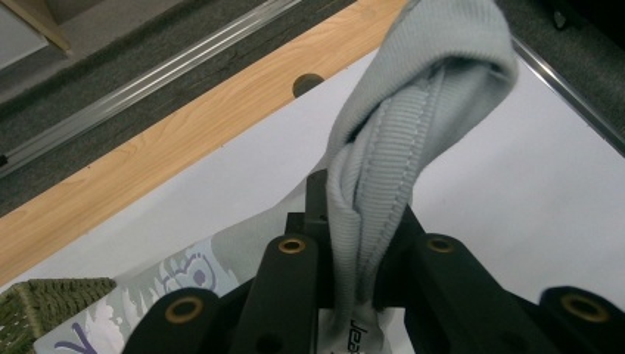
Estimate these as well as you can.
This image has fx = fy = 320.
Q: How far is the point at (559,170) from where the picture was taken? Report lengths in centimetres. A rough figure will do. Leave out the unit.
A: 38
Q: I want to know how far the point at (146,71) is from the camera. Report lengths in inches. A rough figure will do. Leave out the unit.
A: 46
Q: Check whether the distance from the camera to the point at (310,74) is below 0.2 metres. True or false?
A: false
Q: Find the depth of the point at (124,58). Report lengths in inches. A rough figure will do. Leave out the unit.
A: 46
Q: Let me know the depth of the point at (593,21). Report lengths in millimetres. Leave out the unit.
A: 989
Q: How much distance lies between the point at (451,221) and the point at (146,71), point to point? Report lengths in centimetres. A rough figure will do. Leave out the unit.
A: 119
